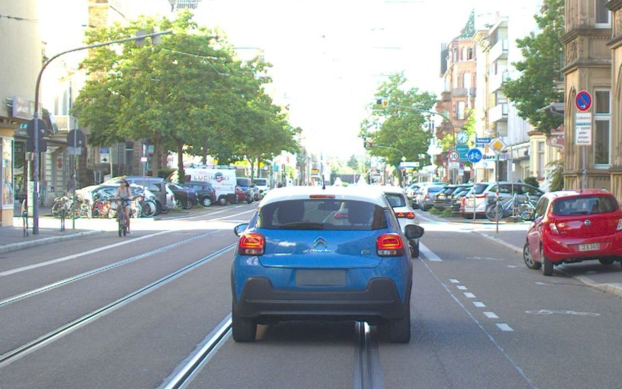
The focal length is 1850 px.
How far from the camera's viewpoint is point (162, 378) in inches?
568

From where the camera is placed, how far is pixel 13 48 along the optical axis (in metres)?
53.7

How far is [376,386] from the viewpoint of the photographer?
1436 centimetres

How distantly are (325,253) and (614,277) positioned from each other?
15422 mm

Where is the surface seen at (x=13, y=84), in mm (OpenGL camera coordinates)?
(-8539, 3139, -53617)

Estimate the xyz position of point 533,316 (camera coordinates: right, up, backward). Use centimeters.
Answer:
(263, -143, -2184)

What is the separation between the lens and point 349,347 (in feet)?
56.4

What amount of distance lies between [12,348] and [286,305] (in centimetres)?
257

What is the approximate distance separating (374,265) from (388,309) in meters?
0.41

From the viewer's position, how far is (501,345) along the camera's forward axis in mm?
17622

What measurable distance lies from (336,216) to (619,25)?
32.3 m

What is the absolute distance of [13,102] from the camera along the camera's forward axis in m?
53.7

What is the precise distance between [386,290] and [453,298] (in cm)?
839

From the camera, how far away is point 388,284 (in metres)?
16.7

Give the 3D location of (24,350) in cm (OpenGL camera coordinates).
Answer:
(-259, -140, -1686)

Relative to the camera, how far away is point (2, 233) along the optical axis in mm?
49251

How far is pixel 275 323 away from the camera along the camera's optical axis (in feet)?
56.7
